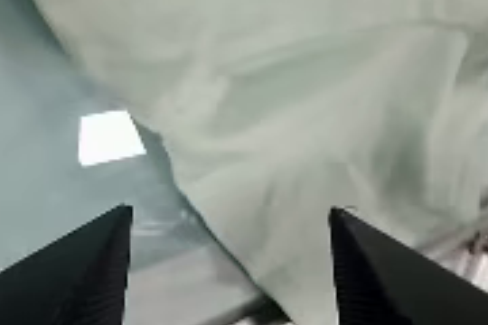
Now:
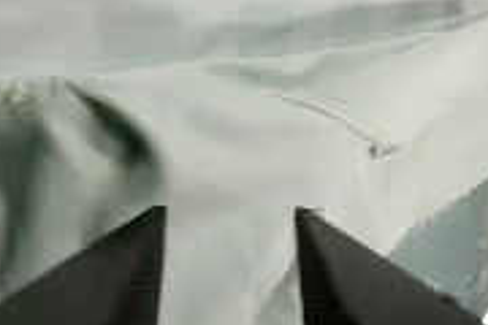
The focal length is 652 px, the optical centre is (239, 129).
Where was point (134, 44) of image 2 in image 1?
out of view
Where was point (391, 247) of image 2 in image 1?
out of view
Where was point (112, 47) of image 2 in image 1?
out of view
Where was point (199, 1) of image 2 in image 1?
out of view
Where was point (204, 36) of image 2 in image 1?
out of view
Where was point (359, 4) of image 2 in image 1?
out of view
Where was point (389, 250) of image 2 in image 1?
out of view
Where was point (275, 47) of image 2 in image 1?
out of view
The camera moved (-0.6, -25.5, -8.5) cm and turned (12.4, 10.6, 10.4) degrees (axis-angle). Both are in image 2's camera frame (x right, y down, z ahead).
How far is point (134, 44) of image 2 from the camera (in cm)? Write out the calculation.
Same point in image 1: out of view, so can't triangulate
Depth by eye ~ 22.9 cm
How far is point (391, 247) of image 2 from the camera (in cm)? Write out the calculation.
Same point in image 1: out of view, so can't triangulate
Depth by eye ~ 43.3 cm
